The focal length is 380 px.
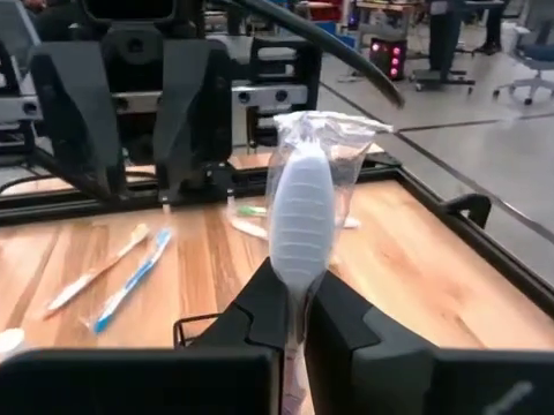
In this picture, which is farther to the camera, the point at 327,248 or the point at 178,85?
the point at 178,85

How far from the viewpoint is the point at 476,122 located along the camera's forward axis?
3671 millimetres

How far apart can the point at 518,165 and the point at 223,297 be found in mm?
3091

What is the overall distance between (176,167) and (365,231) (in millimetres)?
473

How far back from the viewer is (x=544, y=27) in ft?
13.03

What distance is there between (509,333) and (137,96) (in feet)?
1.42

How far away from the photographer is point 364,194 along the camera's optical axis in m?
0.66

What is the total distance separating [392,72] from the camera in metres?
4.78

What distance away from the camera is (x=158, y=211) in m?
0.60

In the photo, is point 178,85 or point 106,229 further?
point 106,229

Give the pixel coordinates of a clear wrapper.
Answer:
[300, 219]

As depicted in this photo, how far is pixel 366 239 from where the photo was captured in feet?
1.80

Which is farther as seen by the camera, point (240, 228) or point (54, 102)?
point (240, 228)

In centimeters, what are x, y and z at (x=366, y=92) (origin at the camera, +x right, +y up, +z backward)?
(106.6, 137.7, -454.3)

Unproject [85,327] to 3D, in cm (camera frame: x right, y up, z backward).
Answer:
(-21.2, -13.4, -40.1)

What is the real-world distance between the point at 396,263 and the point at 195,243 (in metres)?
0.28

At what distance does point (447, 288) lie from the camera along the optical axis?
1.529 feet

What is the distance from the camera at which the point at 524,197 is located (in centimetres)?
248.3
